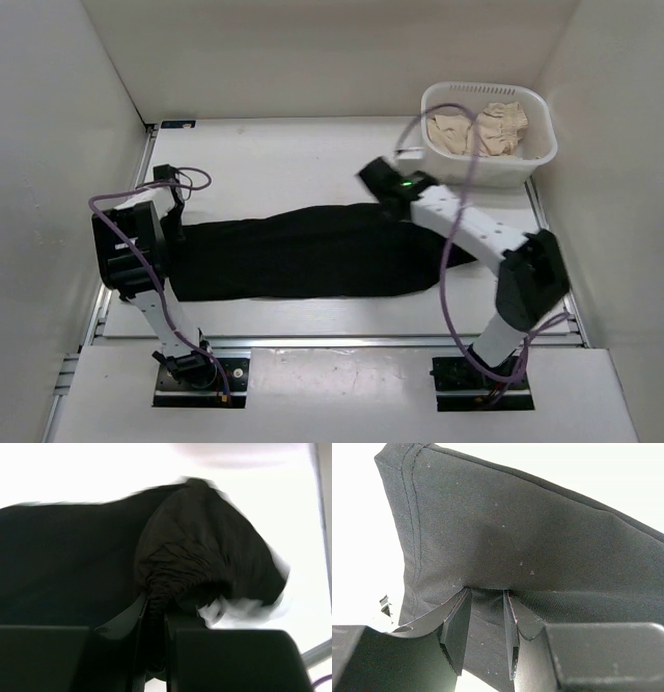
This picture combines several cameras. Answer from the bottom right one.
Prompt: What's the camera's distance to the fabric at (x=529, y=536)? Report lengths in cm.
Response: The camera is 13.4 cm from the fabric at (x=529, y=536).

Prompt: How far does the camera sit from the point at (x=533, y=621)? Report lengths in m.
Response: Somewhere near 0.086 m.

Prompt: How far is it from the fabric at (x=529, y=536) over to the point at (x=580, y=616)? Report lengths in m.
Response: 0.073 m

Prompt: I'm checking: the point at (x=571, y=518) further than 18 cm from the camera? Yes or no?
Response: no

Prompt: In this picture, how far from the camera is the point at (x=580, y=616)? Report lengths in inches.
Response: Roughly 6.0 in from the viewpoint.

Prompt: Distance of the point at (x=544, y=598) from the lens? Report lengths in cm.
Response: Around 15.7 cm.

